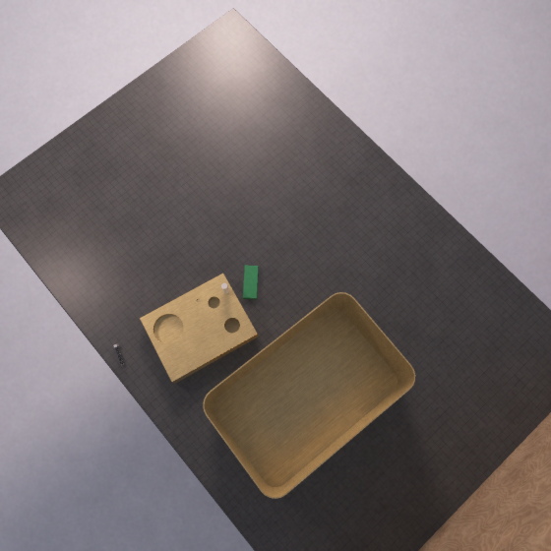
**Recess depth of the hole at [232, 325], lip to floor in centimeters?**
2.7 centimeters

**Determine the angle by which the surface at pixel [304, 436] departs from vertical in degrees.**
90°

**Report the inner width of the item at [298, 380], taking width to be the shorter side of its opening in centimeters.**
18.8 centimeters

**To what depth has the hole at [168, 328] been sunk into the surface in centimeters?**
0.9 centimeters

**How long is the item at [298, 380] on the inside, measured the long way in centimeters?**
29.8 centimeters

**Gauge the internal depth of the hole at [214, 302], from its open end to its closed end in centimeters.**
1.5 centimeters

